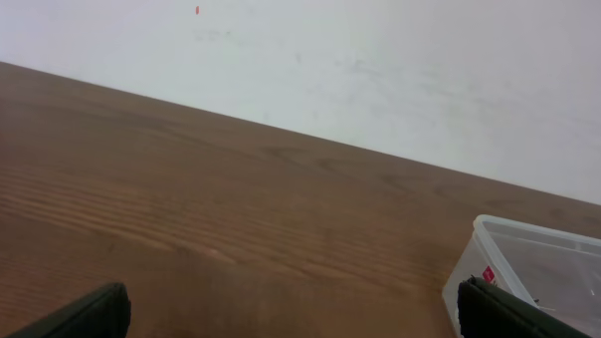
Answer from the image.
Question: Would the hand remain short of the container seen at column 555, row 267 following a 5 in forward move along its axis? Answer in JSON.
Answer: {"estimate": true}

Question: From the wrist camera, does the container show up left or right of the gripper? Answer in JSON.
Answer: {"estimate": "right"}

